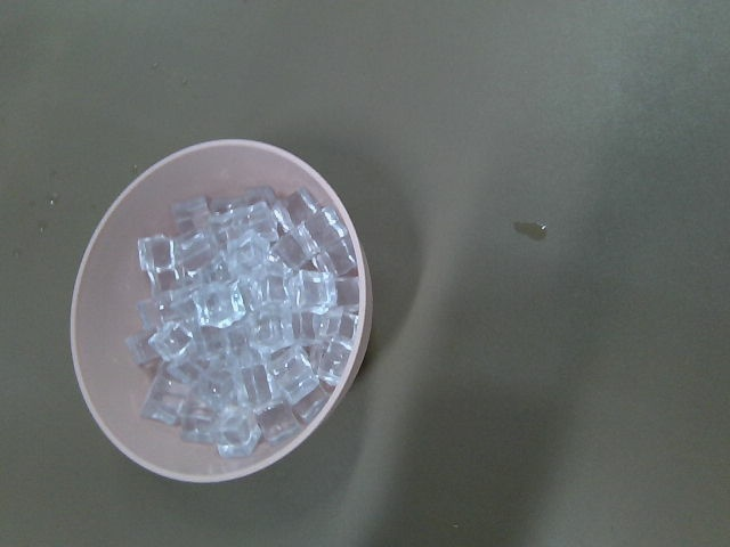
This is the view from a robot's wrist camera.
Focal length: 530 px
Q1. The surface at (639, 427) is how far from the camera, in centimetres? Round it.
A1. Depth: 32 centimetres.

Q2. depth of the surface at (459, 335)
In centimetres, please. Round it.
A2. It's roughly 36 centimetres from the lens.

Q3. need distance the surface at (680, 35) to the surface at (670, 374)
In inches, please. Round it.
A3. I'd say 9 inches.

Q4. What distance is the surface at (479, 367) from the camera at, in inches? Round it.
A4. Close to 14 inches.

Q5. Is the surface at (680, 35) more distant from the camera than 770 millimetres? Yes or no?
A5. no

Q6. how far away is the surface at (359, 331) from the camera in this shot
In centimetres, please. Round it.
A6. Around 29 centimetres.

